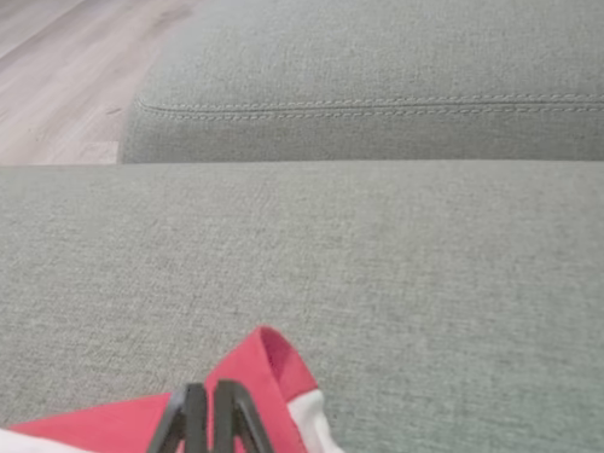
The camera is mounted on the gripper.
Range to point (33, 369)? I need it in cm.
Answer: Roughly 16.3 centimetres
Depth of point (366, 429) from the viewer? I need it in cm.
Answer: Roughly 14.1 centimetres
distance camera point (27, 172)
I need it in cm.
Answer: Roughly 30.2 centimetres
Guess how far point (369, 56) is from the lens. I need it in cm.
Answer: Roughly 45.4 centimetres
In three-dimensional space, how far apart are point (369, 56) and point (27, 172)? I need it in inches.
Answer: Roughly 10.0 inches
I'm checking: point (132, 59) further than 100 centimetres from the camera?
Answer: Yes
